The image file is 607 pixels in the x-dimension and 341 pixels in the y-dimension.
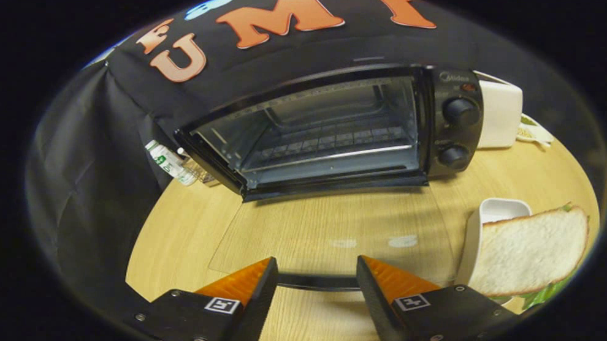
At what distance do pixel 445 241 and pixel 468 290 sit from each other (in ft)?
0.471

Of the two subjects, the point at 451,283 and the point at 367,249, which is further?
the point at 367,249

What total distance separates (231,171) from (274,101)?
0.602 ft

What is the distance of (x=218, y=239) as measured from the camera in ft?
1.076

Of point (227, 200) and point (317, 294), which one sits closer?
point (317, 294)

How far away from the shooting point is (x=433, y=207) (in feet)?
0.700

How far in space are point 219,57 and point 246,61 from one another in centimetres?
11.9

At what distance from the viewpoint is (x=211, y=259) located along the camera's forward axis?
0.294 m

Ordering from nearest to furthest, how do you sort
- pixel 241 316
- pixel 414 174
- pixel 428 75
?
pixel 241 316, pixel 428 75, pixel 414 174

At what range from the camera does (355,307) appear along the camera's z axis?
6.01 inches

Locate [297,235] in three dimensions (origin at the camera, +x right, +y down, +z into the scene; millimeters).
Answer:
(-9, 105, 270)

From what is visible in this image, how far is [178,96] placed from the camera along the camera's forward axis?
776mm

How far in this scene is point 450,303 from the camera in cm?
4.9

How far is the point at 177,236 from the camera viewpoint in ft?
1.309

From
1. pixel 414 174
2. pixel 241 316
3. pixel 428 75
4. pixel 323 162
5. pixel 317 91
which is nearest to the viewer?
pixel 241 316

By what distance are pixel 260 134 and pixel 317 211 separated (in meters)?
0.220

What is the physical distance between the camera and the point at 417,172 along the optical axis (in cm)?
22.6

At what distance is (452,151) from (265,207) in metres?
0.299

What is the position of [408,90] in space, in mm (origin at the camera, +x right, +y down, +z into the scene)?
(99, -93, 161)

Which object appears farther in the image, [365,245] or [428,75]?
[365,245]

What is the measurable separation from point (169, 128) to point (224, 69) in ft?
1.863

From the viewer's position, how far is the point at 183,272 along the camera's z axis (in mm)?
294

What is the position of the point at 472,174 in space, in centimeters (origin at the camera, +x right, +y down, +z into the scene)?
(24.8, -0.3, 22.0)
